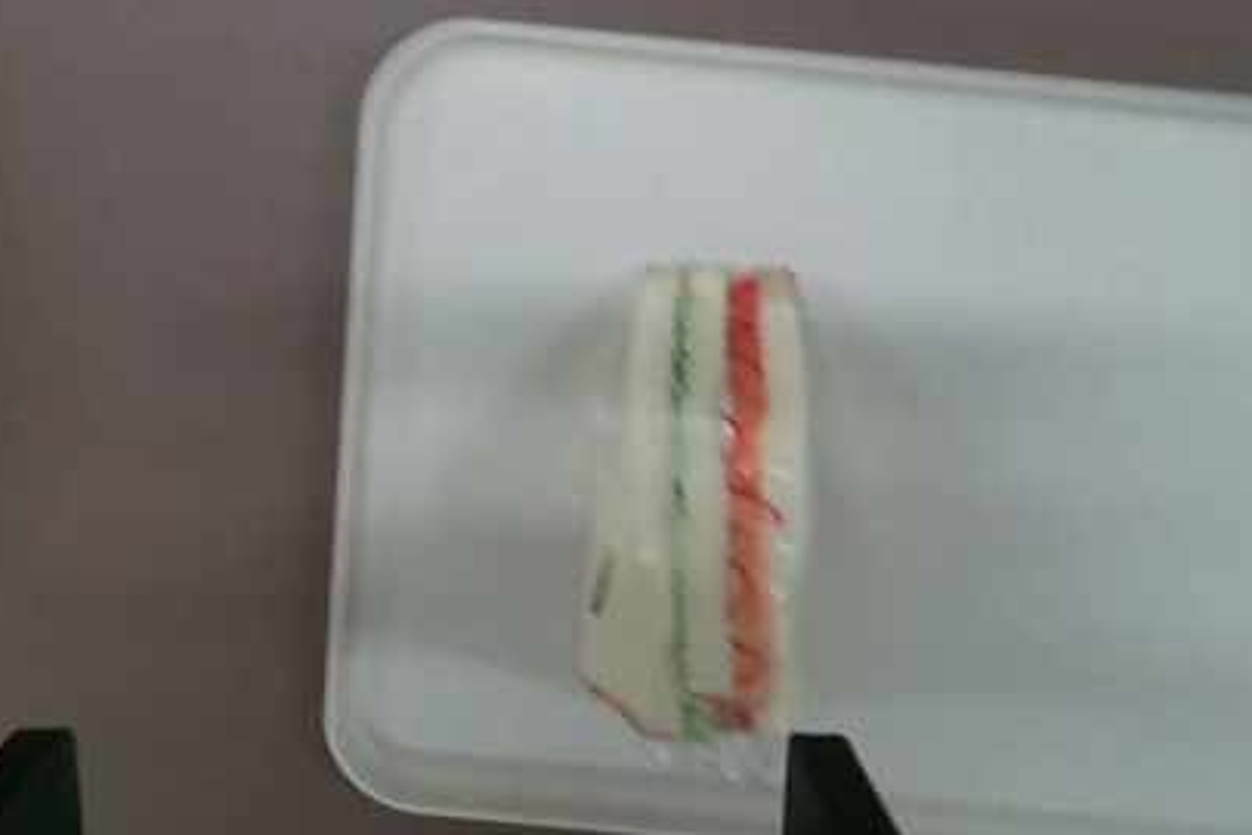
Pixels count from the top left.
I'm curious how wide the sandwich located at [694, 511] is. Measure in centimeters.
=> about 5.9 cm
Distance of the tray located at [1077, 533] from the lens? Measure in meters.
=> about 0.395 m
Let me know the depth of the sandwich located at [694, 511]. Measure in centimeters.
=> about 32.5 cm
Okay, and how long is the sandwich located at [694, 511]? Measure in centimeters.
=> about 14.4 cm
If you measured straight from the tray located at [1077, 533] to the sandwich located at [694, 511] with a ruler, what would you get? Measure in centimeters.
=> about 15.4 cm
